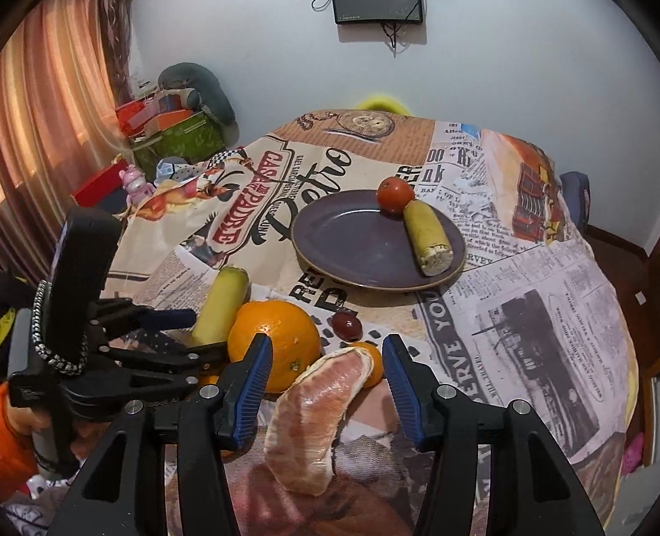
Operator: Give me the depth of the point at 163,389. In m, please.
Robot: 0.109 meters
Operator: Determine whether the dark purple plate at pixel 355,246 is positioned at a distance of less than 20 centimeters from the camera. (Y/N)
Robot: N
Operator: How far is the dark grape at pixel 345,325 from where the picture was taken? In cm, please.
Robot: 21.2 centimeters
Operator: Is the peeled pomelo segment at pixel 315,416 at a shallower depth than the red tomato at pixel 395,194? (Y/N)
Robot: Y
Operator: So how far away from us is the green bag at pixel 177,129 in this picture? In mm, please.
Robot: 1144 millimeters
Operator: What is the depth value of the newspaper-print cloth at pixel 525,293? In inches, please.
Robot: 8.9 inches
